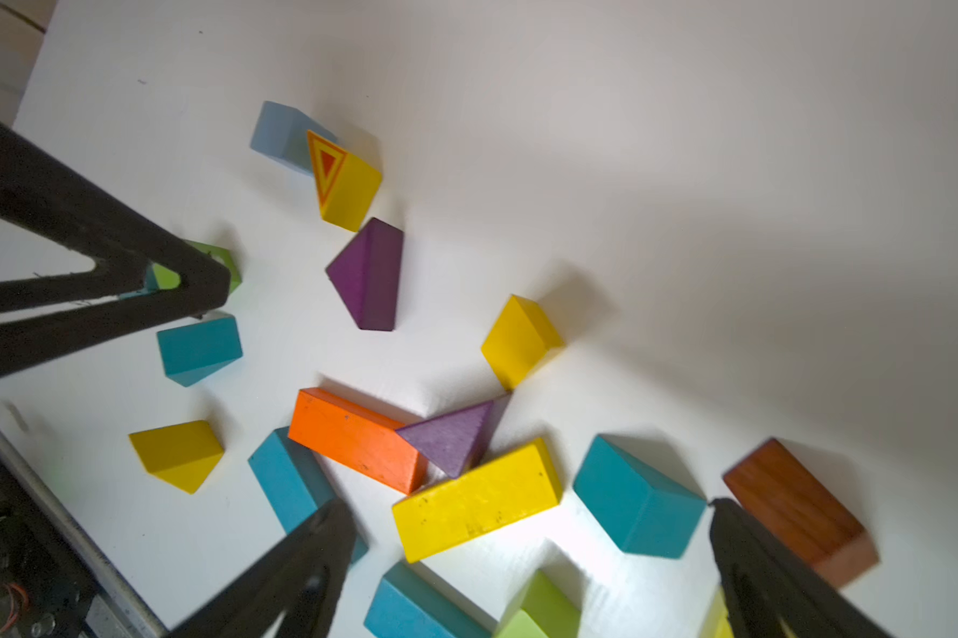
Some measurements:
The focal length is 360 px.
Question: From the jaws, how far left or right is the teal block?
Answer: Something like 4.8 cm to the right.

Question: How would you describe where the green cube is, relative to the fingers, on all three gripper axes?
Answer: It needs 0.7 cm to the right, 9.8 cm down and 2.9 cm forward.

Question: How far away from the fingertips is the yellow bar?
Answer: The yellow bar is 10.1 cm away.

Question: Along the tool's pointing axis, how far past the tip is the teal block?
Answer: I'd say 4.4 cm.

